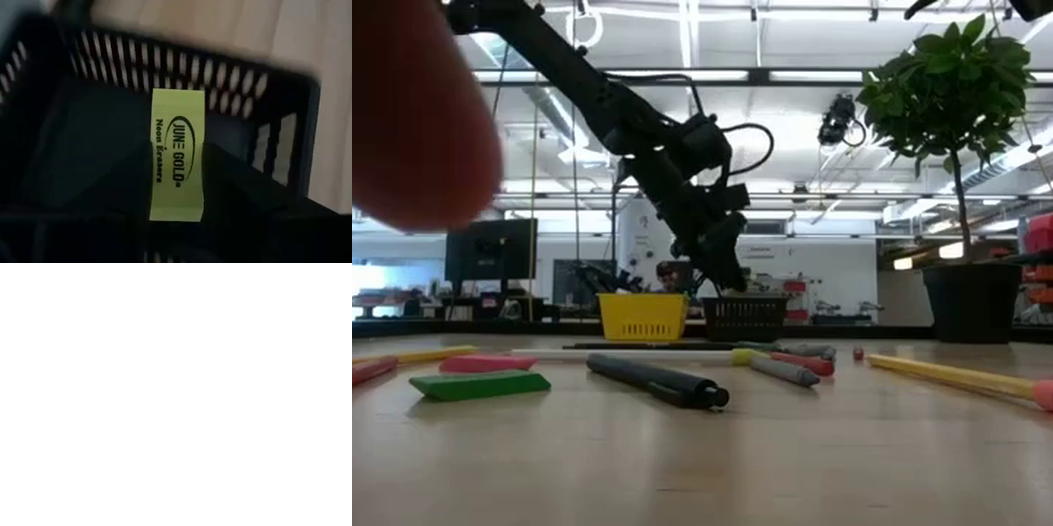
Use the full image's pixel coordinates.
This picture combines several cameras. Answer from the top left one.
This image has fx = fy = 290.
the depth at the yellow eraser at x=178, y=154? [centimetres] No need to be exact. 10 centimeters.
